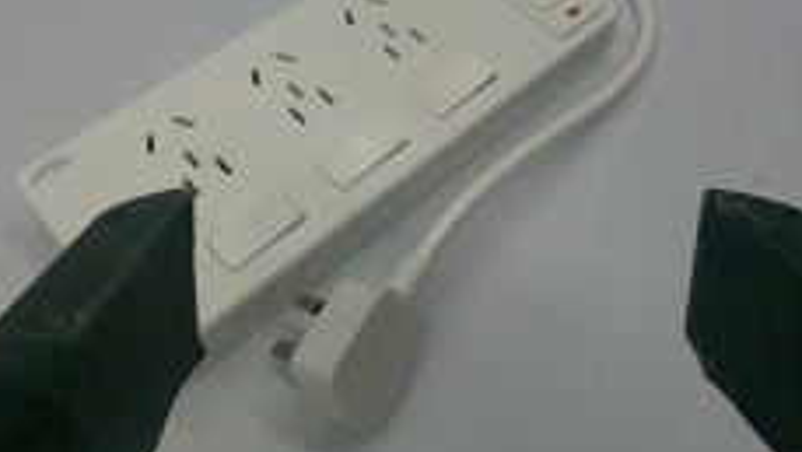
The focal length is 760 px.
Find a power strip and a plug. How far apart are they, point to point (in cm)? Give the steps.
Power strip: at (320, 124), depth ≈ 25.8 cm
Plug: at (351, 362), depth ≈ 20.7 cm
Difference in the image plane ≈ 7.1 cm
Depth difference = 25.8 − 20.7 = 5.1 cm
Total distance = √(difference in the image plane² + depth difference²) = √(7.1² + 5.1²) = 8.7 cm
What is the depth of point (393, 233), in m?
0.27
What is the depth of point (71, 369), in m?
0.07
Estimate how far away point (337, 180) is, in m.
0.25
